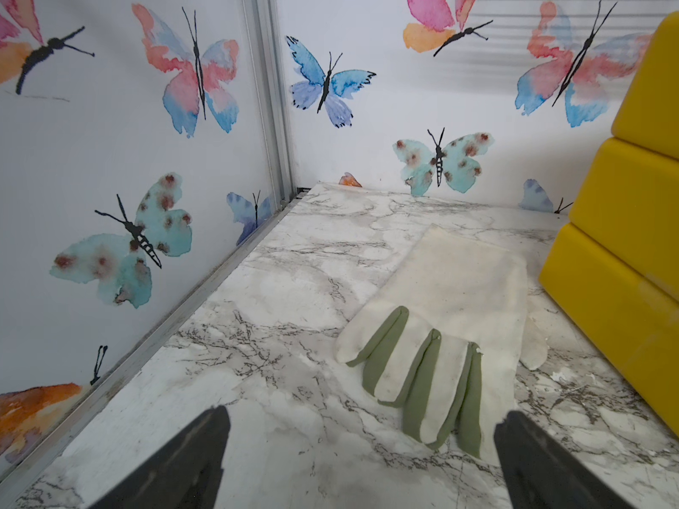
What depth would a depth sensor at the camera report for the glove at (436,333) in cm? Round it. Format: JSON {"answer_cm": 26}
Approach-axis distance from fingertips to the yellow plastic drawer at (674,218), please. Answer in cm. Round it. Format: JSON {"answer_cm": 11}
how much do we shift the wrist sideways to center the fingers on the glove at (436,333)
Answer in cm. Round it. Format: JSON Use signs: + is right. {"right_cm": 7}
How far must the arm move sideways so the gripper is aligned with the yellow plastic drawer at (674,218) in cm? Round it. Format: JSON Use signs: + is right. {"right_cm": 20}
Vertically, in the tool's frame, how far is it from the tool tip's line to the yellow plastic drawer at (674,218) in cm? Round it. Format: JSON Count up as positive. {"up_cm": 3}
